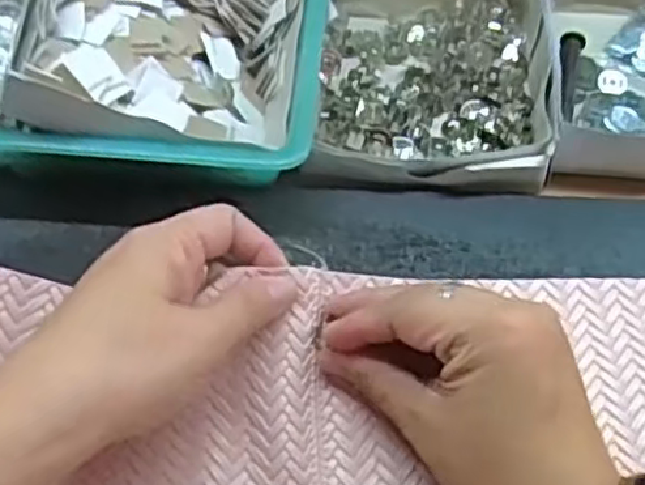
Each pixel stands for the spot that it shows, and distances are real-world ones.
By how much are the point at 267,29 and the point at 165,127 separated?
10.7 cm

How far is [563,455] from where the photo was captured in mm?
291

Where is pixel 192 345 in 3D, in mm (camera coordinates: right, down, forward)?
(-47, 37, 304)

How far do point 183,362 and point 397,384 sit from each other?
8.5 cm

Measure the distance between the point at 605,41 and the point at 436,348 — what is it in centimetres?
28.0

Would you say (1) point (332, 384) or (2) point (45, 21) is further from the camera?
(2) point (45, 21)

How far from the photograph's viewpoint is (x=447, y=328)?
0.997 feet

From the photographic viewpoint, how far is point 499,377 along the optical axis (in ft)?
0.957

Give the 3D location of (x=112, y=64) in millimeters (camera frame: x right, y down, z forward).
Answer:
(-101, -86, 413)

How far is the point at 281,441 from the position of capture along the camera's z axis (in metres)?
0.344

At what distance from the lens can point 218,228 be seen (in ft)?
1.119

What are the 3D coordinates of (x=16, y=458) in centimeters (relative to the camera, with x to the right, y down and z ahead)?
(-9.7, 6.8, 26.9)

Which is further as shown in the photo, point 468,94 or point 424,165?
point 468,94

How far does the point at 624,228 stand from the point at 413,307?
151 mm

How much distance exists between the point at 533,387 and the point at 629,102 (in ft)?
0.815

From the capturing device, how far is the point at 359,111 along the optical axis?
470 millimetres

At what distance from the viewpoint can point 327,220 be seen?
415mm

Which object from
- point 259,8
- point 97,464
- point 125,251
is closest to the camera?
point 125,251

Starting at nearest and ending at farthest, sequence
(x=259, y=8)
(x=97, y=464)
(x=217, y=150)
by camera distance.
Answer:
(x=97, y=464), (x=217, y=150), (x=259, y=8)

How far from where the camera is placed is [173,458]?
1.131 ft

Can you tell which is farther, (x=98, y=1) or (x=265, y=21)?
(x=265, y=21)

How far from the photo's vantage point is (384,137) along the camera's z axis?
457 millimetres

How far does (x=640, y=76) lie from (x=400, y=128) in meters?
0.147
